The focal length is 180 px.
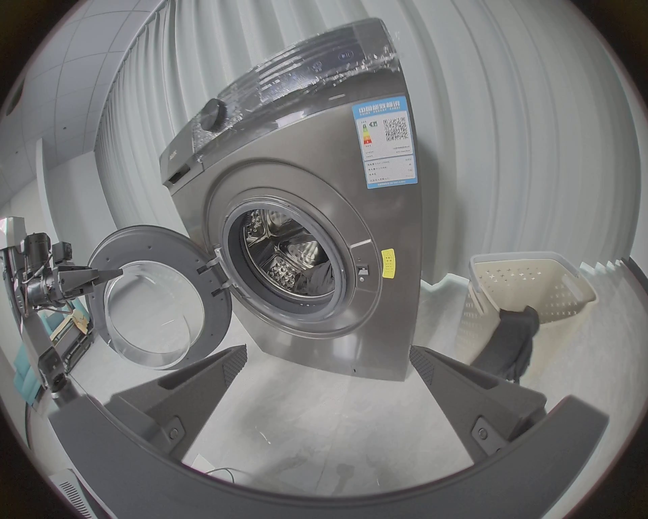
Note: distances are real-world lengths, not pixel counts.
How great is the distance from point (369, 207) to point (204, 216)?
40.2 centimetres

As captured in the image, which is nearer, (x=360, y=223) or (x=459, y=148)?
(x=360, y=223)

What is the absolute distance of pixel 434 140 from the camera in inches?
20.99

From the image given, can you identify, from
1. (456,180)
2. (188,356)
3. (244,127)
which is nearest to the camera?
(244,127)

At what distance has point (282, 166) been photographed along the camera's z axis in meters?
0.260

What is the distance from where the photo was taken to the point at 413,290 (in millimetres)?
297

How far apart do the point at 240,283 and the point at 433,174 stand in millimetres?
810

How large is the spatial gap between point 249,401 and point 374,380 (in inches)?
19.16

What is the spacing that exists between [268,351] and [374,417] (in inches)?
19.39

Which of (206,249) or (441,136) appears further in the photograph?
(441,136)

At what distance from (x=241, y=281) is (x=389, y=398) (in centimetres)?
60.0

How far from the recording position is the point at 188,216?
0.408 meters

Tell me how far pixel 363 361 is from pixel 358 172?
1.646 feet

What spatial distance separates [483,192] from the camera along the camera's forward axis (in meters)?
0.573

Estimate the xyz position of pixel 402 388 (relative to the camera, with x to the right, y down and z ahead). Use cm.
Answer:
(25.7, 43.2, 47.9)

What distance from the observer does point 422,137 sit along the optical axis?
1.809 feet

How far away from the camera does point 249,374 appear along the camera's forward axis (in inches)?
25.65

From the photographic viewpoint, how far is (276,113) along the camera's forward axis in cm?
20.7

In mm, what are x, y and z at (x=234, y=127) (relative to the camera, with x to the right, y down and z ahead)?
(-154, -221, 233)

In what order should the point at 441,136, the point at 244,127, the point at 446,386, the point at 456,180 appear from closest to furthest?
the point at 446,386
the point at 244,127
the point at 441,136
the point at 456,180

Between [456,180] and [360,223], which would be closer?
[360,223]

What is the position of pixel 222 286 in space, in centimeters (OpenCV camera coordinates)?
(-30.0, 8.0, 46.7)

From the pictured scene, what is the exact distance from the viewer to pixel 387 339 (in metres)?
0.393
